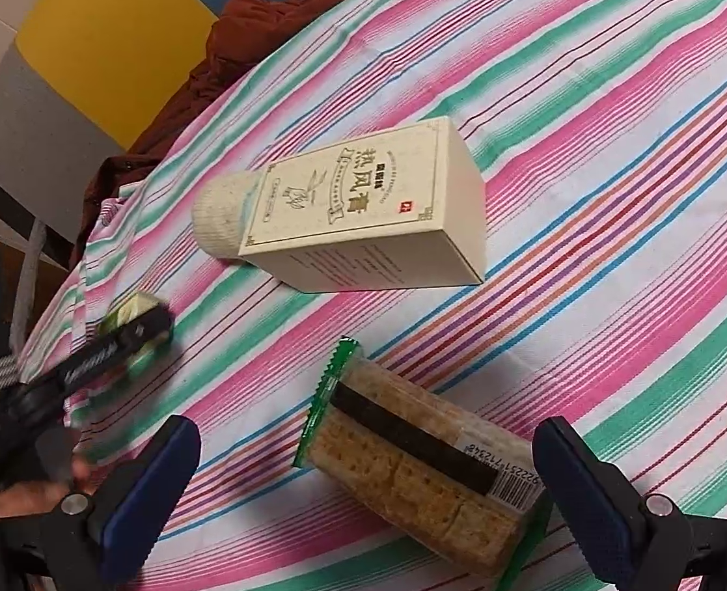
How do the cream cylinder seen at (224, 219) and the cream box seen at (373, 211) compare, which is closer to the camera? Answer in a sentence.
Between the cream cylinder seen at (224, 219) and the cream box seen at (373, 211), the one that comes first in depth is the cream box.
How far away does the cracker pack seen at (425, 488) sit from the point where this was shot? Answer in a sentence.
Relative to the camera, the cracker pack seen at (425, 488) sits at a depth of 127 mm.
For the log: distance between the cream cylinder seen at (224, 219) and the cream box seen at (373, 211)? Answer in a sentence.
The straight-line distance between the cream cylinder seen at (224, 219) and the cream box seen at (373, 211) is 104 mm.
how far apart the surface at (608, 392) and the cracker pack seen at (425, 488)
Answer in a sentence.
As the crow flies, the surface at (608, 392) to the cracker pack seen at (425, 488) is 75 mm.
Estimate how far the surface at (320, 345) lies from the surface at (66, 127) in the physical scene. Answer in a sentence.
The surface at (320, 345) lies at a distance from the surface at (66, 127) of about 956 mm.
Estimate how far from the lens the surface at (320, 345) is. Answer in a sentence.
The camera is separated from the surface at (320, 345) by 195 mm.
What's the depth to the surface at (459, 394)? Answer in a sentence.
The surface at (459, 394) sits 153 mm from the camera.
